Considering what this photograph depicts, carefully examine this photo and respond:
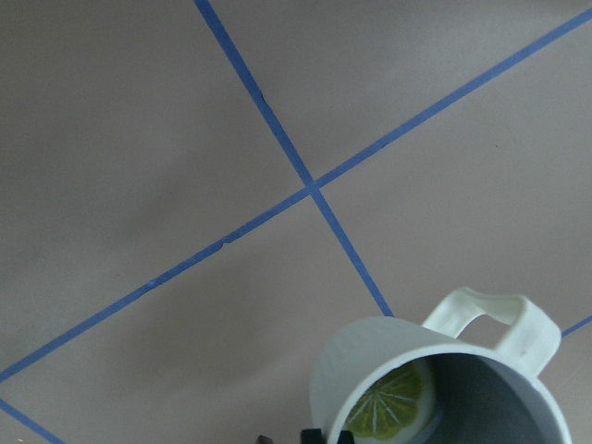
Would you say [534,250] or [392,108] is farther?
[534,250]

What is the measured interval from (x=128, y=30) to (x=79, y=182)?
133 millimetres

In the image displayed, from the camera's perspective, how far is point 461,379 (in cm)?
22.5

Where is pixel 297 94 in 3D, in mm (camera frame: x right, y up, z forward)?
(1, 114, 377)

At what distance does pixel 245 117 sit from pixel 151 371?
292 mm

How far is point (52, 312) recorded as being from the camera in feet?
1.35

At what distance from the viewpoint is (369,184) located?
16.95 inches

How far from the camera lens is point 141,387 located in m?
0.47

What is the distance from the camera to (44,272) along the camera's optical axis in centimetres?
39.4

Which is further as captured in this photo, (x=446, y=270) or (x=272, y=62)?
(x=446, y=270)

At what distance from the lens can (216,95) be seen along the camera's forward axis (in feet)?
1.19

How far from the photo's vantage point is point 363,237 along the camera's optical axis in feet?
1.49

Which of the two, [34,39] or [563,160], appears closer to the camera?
[34,39]

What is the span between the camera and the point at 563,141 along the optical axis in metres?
0.46

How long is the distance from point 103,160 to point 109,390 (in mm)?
258

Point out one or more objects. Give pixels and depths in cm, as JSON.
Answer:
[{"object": "lemon", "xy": [394, 403], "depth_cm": 23.2}]

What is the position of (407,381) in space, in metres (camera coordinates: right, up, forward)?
(0.061, -0.086, 0.236)

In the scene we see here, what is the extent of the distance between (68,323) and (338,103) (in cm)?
33.4
